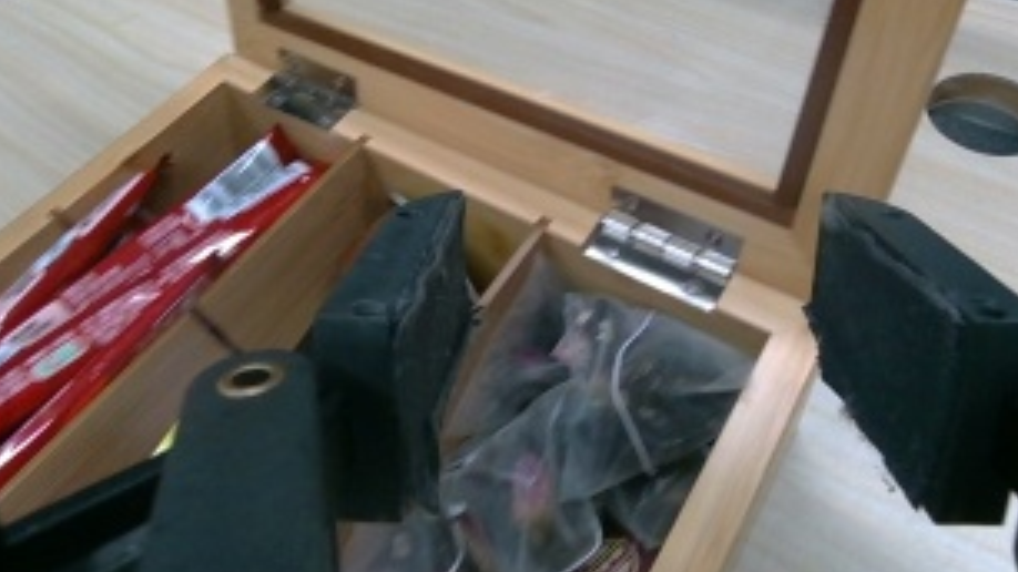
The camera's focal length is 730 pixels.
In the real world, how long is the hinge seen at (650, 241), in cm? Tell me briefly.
close to 4 cm
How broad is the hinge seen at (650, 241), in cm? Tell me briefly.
Maybe 2 cm.
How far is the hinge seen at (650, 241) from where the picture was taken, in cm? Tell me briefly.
Around 19 cm.
